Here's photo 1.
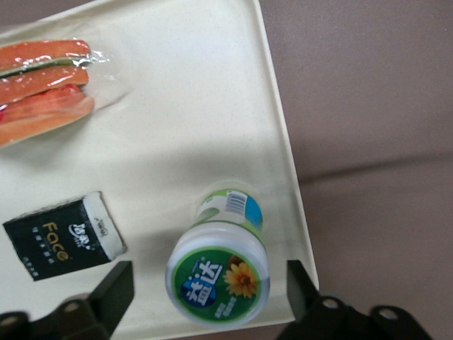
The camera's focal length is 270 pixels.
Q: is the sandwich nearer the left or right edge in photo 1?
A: left
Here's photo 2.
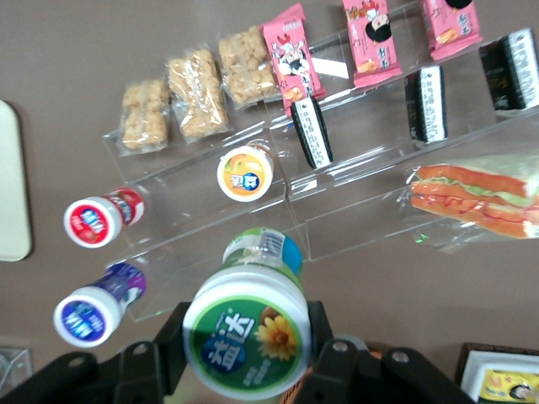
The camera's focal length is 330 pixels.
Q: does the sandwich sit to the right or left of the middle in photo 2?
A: right
